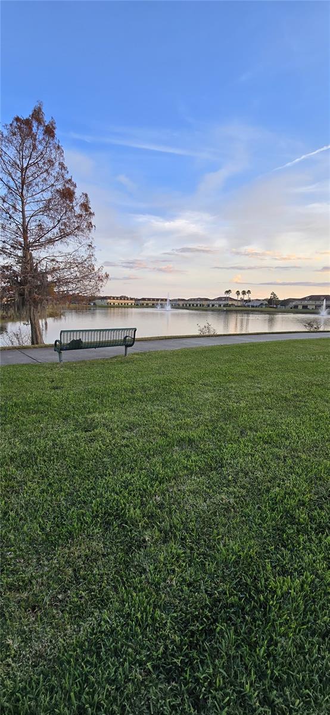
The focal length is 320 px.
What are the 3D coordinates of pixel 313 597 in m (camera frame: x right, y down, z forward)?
(0.71, 1.15, 1.56)

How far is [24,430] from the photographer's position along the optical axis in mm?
3461

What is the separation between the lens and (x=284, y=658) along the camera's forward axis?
4.26 feet

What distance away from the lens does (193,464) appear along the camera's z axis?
2.74 meters

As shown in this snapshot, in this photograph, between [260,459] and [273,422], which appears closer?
[260,459]

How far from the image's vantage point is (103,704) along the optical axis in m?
1.18

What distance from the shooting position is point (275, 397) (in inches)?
185

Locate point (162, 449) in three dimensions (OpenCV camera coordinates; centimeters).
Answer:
(-3, 86, 303)

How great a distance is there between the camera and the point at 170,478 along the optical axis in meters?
2.56

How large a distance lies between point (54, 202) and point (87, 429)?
11886mm

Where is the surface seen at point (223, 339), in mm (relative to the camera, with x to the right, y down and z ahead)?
(2428, -760, 13570)

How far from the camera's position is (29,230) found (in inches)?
490

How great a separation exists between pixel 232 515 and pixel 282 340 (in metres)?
11.8

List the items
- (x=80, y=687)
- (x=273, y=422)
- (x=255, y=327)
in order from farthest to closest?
(x=255, y=327), (x=273, y=422), (x=80, y=687)

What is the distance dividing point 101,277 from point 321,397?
10.8m

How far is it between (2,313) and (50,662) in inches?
539

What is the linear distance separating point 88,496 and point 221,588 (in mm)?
1105

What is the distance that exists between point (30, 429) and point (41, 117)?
44.5 ft

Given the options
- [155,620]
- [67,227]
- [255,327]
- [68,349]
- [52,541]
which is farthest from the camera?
[255,327]

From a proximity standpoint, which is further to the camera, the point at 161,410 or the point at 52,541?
the point at 161,410

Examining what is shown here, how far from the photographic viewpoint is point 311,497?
2314mm

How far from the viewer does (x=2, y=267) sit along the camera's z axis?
1186 centimetres

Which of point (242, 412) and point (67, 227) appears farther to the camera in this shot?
point (67, 227)
